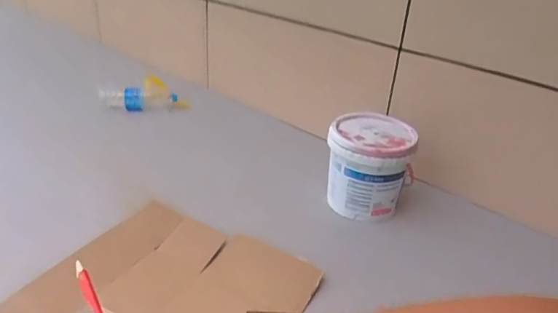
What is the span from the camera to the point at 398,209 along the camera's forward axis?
148.7cm

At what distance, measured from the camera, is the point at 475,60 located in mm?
1386

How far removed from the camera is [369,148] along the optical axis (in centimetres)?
126.9

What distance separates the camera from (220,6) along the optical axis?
2.104m

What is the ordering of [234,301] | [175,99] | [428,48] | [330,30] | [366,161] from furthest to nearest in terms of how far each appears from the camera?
[175,99] > [330,30] > [428,48] > [366,161] > [234,301]

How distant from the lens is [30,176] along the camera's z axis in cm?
154.3

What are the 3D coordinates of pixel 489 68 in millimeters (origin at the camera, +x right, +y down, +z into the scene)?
(643, -268, 1421)

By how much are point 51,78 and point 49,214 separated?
0.738 metres

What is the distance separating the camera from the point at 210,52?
219.6 cm

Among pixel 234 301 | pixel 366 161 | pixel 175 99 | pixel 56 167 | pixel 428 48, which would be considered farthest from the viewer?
pixel 175 99

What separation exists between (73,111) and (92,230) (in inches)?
29.45

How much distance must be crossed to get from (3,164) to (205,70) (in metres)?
0.993

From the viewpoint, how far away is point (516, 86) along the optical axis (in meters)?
1.379

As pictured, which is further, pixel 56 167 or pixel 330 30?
pixel 330 30

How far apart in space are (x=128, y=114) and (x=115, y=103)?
7.1 centimetres

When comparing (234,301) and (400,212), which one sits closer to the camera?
(234,301)

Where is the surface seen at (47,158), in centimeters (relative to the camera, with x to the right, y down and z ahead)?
(-81.1, 0.6, 163.4)

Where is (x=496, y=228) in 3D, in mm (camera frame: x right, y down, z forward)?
(669, 223, 1434)

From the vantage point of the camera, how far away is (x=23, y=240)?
1479mm

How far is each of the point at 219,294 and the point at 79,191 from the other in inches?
25.59

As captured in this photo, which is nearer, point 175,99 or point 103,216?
point 103,216

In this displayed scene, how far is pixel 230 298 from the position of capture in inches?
44.65

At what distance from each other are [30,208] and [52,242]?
0.445ft
